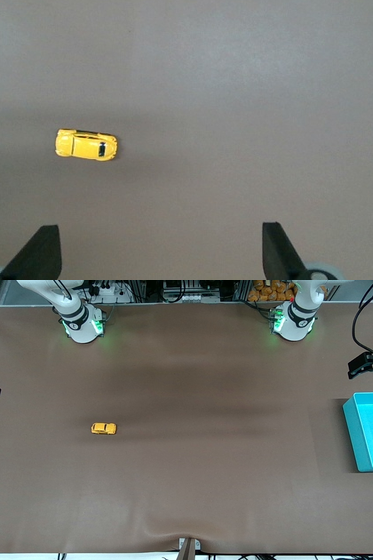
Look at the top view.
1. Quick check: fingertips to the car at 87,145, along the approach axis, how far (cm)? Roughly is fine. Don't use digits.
forty-one centimetres
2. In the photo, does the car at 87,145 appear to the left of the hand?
yep
